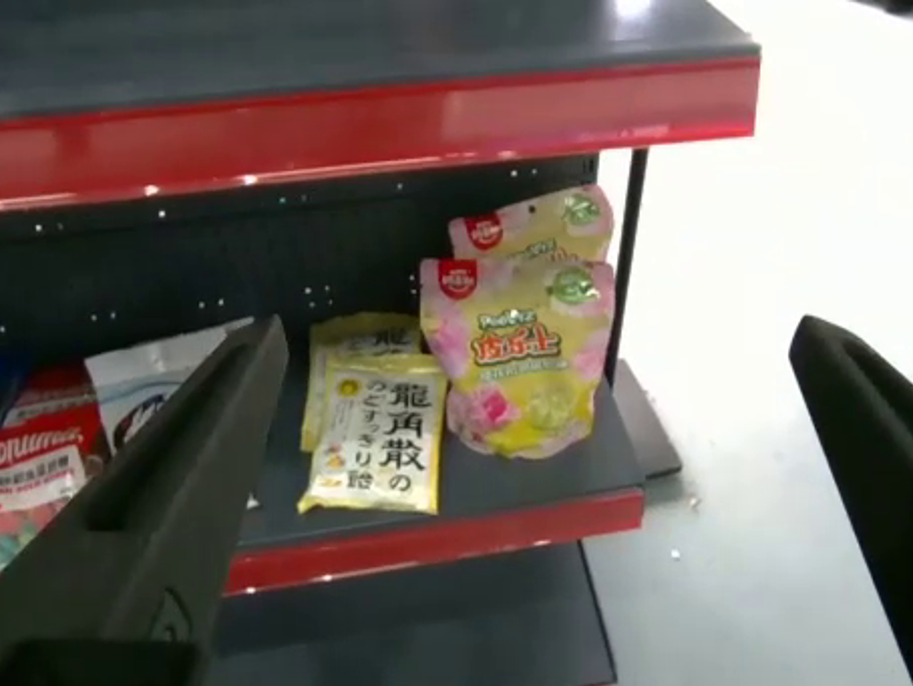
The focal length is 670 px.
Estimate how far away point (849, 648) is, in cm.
112.8
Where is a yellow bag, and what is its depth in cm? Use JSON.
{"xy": [377, 455], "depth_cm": 64.3}
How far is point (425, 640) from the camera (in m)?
0.971
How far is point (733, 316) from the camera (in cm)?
161.1
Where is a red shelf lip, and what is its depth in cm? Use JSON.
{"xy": [208, 147], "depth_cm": 30.9}
